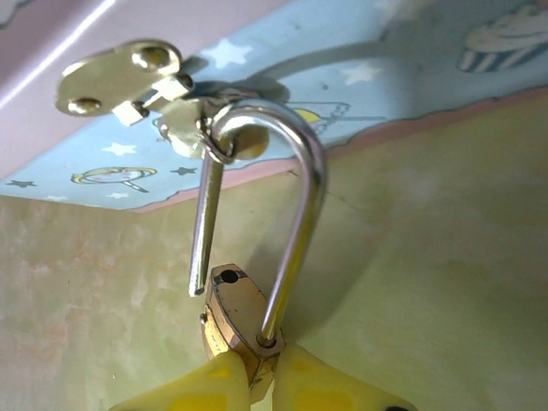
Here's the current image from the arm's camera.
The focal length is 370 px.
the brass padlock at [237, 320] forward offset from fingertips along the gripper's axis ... 0.3 in
